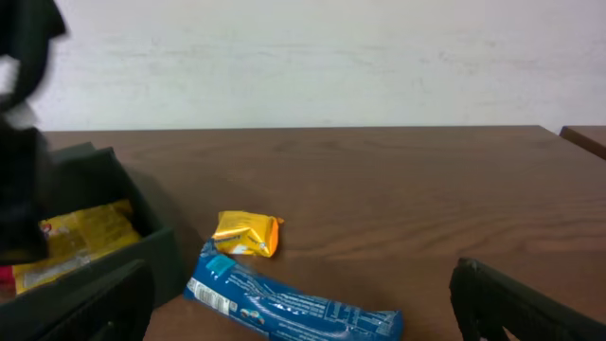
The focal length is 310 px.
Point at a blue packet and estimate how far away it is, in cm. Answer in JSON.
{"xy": [287, 315], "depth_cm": 22.2}
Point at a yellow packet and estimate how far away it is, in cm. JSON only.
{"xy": [244, 236], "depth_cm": 30.8}
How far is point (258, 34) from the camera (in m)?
0.532
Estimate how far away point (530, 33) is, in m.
0.547
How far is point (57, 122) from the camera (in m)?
0.596
